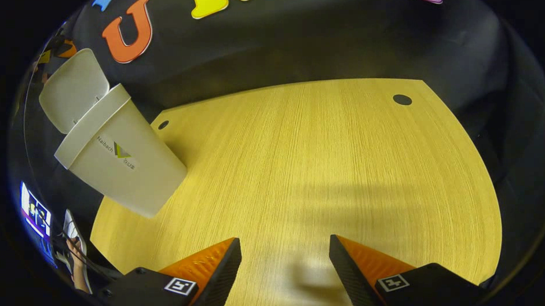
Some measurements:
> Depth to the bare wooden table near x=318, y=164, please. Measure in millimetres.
349
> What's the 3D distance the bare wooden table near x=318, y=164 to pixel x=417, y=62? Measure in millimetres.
474
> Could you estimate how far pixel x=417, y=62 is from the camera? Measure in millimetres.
359
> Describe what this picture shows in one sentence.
A fisheye view from a gripper with black and orange fingers shows a light wood-grain table with a small off-white bin with its lid open on the left, against a dark backdrop with colourful letters.
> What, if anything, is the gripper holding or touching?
The gripper is open and isn't holding anything.
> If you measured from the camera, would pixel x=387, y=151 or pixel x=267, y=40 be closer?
pixel x=387, y=151
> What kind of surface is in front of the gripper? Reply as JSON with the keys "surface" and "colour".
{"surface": "wood-grain tabletop", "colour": "light yellow-brown"}
